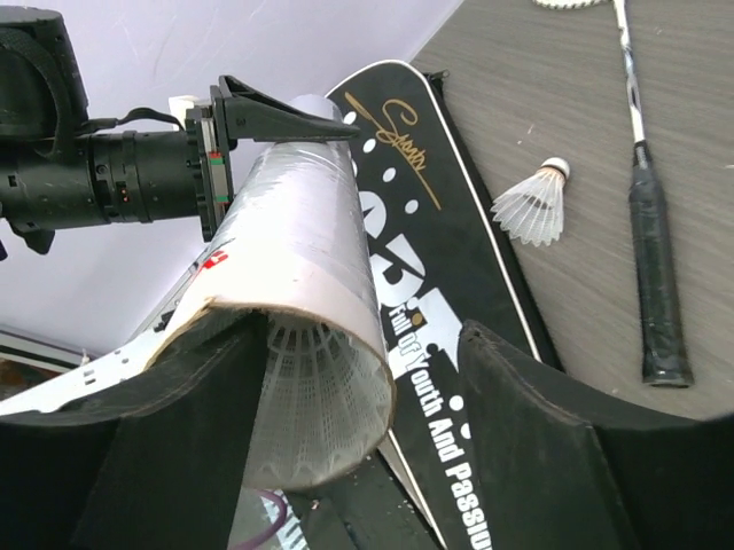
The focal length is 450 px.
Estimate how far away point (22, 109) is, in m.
0.231
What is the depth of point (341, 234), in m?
0.160
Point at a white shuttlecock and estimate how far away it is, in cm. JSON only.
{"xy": [529, 211], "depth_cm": 39.2}
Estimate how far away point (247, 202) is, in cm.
18.0
